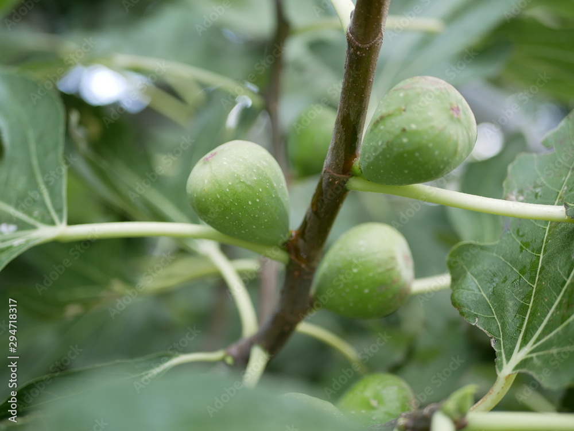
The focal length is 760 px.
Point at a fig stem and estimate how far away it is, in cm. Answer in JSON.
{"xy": [159, 232], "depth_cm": 29.8}
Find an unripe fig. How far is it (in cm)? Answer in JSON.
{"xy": [418, 134], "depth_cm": 24.3}
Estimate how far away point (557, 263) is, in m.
0.27
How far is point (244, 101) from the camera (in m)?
0.44
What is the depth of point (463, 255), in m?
0.29
